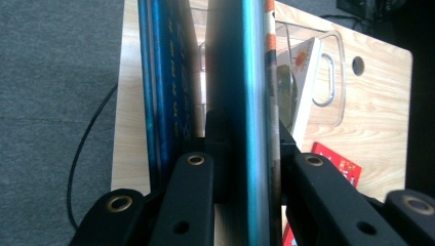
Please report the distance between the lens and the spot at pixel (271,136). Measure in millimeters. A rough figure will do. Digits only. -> 66
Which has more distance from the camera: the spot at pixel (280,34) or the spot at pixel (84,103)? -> spot at pixel (84,103)
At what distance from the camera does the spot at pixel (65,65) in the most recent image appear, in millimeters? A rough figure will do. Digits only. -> 836
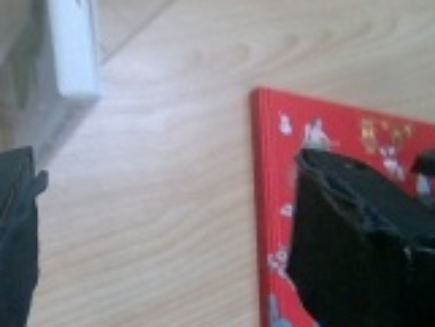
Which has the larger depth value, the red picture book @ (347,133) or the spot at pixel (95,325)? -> red picture book @ (347,133)
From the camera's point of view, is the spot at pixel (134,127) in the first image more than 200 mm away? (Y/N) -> Y
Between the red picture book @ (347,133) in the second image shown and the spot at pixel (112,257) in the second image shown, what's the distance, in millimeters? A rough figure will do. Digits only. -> 206
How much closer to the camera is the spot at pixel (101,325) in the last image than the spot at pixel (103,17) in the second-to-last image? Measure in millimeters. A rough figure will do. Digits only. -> 570
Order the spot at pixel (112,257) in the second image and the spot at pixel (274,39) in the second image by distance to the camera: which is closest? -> spot at pixel (112,257) in the second image
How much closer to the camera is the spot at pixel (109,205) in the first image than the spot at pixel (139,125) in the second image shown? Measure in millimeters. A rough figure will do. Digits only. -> 304
